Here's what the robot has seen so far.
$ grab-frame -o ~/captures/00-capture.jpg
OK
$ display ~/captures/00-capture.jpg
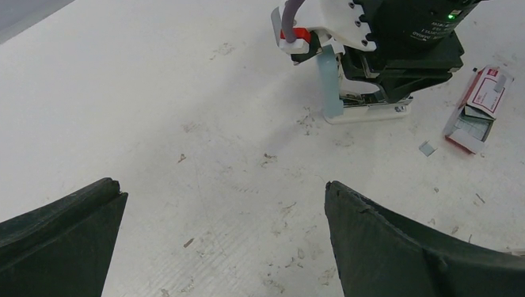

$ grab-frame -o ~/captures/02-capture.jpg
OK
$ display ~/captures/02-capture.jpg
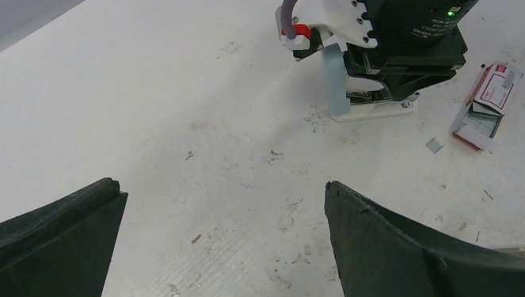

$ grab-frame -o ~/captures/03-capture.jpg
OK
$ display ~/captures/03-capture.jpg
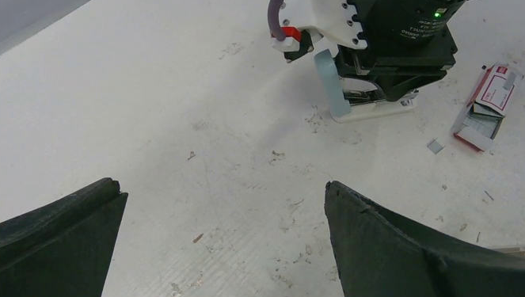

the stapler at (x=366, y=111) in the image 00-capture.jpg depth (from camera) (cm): 41
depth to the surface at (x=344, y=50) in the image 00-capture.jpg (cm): 30
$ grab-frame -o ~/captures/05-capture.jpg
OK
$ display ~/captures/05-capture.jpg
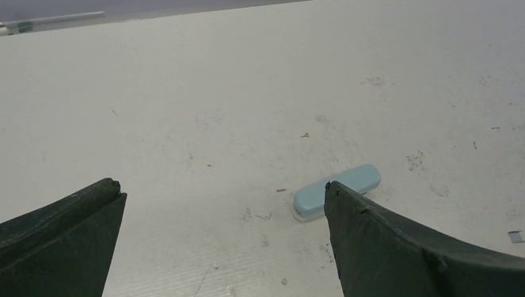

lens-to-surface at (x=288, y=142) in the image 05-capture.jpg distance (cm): 48
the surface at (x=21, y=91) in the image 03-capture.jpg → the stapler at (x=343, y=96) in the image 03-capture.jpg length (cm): 39
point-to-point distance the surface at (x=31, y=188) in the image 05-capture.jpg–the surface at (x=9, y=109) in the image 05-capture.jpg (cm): 14
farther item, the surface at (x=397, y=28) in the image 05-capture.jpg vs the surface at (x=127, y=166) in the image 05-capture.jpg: surface at (x=397, y=28) in the image 05-capture.jpg
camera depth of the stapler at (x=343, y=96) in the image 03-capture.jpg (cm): 38
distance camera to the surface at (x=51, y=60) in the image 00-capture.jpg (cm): 41
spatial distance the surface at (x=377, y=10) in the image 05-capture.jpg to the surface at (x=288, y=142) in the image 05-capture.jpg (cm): 34
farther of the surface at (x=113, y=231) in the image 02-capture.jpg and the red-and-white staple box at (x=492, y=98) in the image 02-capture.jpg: red-and-white staple box at (x=492, y=98) in the image 02-capture.jpg
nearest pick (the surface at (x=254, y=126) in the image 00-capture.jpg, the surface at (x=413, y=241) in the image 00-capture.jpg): surface at (x=413, y=241) in the image 00-capture.jpg
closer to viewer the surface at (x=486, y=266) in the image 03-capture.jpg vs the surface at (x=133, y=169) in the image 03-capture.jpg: surface at (x=486, y=266) in the image 03-capture.jpg
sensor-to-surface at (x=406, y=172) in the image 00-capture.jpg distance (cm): 40
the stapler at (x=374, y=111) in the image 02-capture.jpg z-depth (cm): 42
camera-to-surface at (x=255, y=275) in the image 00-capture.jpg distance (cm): 33
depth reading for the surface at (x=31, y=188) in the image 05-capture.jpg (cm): 40
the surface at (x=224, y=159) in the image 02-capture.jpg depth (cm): 38
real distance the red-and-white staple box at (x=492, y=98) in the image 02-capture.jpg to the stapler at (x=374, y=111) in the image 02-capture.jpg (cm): 14
